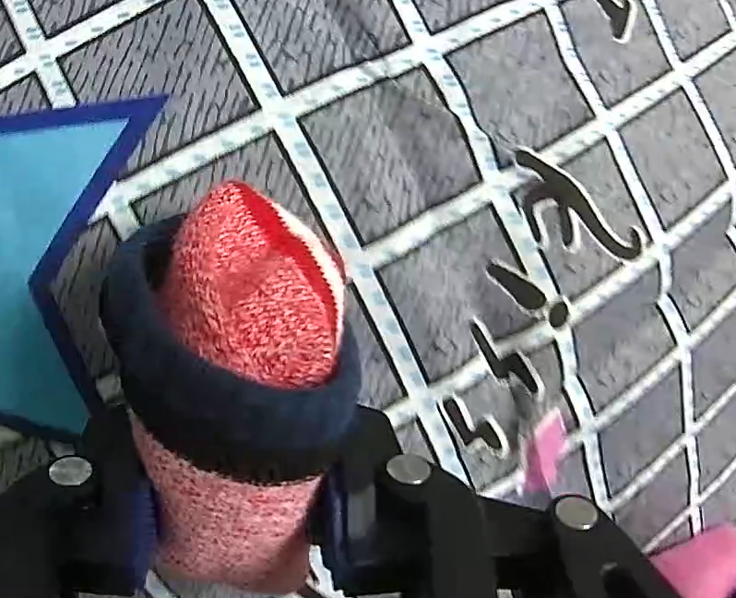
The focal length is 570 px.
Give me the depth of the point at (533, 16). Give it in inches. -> 5.3
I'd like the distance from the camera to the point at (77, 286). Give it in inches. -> 4.6
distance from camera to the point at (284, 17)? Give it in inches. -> 4.6
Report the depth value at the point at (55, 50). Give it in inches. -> 4.1
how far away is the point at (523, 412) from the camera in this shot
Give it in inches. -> 6.0
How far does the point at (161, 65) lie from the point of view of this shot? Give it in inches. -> 4.4
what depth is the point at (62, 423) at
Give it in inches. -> 4.8
